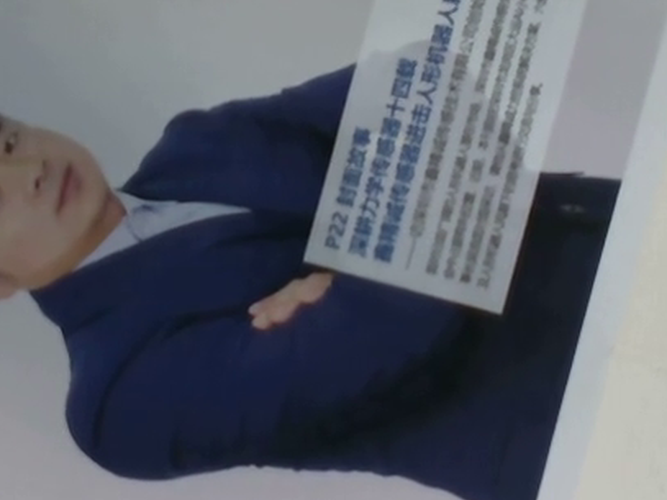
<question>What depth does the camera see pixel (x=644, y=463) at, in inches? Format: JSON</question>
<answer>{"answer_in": 10.6}</answer>
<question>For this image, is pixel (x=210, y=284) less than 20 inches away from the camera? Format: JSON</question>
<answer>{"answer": true}</answer>
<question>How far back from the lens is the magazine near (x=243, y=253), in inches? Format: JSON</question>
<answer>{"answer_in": 9.8}</answer>
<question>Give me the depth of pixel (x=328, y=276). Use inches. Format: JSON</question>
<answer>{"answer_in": 9.6}</answer>
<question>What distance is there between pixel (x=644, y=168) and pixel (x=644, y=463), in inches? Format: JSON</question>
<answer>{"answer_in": 3.4}</answer>
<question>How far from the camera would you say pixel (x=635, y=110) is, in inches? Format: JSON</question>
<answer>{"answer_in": 9.2}</answer>
